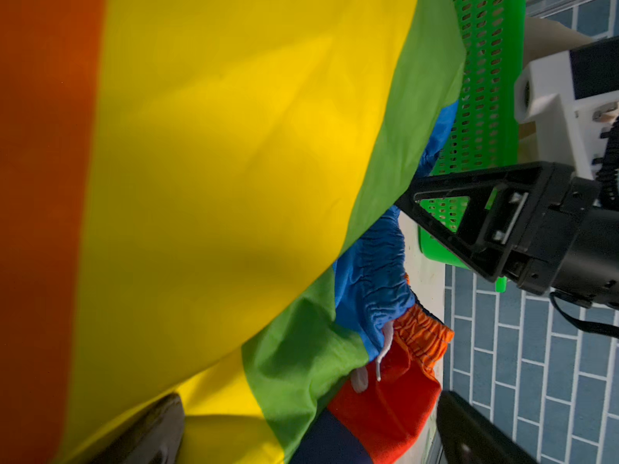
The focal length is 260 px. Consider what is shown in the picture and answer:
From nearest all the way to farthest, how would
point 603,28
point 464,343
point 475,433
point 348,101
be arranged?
1. point 475,433
2. point 348,101
3. point 603,28
4. point 464,343

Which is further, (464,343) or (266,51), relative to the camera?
(464,343)

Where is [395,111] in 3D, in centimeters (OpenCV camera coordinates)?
(3.9, -5.1, 12.2)

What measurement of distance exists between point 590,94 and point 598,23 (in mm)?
518

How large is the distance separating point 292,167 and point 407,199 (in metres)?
0.10

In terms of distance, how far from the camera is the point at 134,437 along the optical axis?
68mm

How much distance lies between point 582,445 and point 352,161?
0.80 meters

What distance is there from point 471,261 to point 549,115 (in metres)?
0.10

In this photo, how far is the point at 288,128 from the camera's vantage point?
0.09 meters

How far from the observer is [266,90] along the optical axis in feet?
0.26

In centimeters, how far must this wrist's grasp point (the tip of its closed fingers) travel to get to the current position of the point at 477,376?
70.0

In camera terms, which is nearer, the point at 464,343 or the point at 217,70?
the point at 217,70

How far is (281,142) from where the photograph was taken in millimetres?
86

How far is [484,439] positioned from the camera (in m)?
0.06

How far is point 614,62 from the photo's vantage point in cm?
14.1

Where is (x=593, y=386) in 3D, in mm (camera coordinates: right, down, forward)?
(553, 280, 484)

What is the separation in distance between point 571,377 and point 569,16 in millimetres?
622

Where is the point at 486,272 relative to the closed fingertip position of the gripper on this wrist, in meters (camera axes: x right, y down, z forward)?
(0.092, -0.037, 0.041)

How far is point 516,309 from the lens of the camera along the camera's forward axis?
0.54 m

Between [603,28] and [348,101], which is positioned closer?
[348,101]

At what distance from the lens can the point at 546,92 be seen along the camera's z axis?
0.519 feet

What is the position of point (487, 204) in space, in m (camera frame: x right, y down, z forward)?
(0.105, -0.014, 0.155)

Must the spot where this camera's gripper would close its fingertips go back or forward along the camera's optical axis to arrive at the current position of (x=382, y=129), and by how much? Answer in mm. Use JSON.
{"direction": "forward", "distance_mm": 27}

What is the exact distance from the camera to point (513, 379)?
0.56 meters

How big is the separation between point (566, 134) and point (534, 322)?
1.771ft

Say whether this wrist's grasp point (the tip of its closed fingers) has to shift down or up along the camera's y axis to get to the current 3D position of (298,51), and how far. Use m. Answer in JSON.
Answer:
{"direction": "up", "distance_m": 0.108}

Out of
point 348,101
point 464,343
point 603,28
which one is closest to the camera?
point 348,101
